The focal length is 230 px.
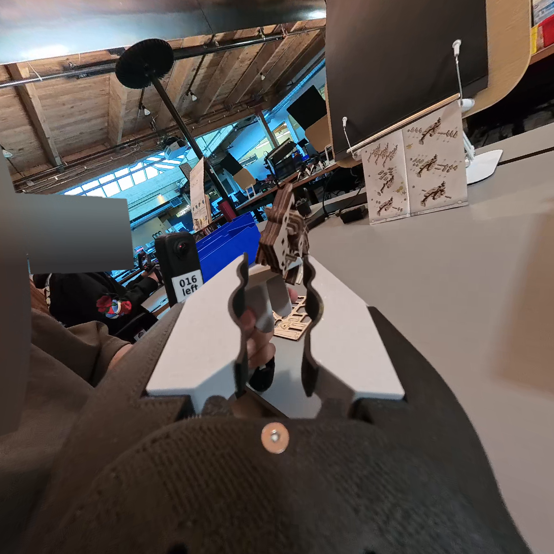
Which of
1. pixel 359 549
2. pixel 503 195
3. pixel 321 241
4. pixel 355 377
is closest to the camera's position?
pixel 359 549

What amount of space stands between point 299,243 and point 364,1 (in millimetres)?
628

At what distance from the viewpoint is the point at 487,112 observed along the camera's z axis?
1.770 metres

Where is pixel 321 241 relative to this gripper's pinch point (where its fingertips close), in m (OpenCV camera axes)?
(0.114, -0.075, 0.437)

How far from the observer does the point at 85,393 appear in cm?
25.4

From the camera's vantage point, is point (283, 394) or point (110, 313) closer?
point (283, 394)

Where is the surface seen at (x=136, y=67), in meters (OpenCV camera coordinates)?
(-0.901, -1.345, 1.495)

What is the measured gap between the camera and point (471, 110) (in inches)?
14.85

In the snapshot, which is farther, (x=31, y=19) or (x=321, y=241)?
(x=31, y=19)

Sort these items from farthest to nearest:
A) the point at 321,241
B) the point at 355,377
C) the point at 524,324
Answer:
1. the point at 321,241
2. the point at 524,324
3. the point at 355,377

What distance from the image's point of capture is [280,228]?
139 mm

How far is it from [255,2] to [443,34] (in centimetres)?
369.3

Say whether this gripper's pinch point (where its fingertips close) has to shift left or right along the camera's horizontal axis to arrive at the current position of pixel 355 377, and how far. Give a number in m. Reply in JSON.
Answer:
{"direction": "right", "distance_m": 0.022}

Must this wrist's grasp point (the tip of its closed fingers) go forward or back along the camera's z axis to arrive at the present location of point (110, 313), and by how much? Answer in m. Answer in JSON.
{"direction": "forward", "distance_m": 0.785}

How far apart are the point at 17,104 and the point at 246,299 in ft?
17.081

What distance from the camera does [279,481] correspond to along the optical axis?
0.144 feet

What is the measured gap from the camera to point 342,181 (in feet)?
7.207

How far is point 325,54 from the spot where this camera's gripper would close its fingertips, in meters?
0.659

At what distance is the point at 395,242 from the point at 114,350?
0.483 meters

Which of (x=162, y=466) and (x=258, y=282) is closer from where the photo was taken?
(x=162, y=466)

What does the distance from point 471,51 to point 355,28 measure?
0.838ft

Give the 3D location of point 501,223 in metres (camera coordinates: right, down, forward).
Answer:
(0.295, -0.071, 0.306)

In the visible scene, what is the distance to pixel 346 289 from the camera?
0.102 m

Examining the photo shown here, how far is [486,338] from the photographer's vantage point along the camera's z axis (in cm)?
19.6

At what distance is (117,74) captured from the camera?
4.845ft

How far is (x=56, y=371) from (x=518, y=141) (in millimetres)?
871

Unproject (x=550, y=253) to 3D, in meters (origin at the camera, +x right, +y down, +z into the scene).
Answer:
(0.273, -0.023, 0.232)
